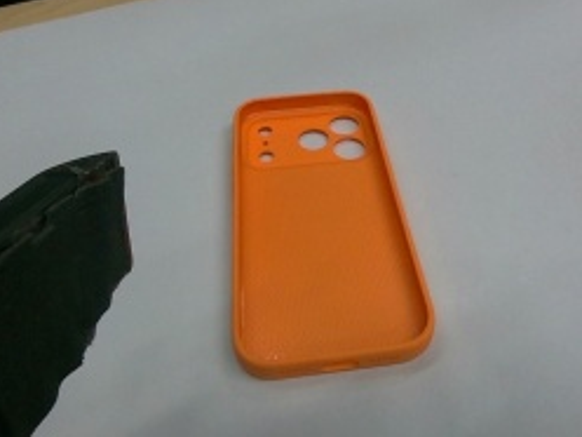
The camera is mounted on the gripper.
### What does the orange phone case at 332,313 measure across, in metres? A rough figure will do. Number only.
0.08

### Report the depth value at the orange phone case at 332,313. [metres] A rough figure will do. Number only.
0.20

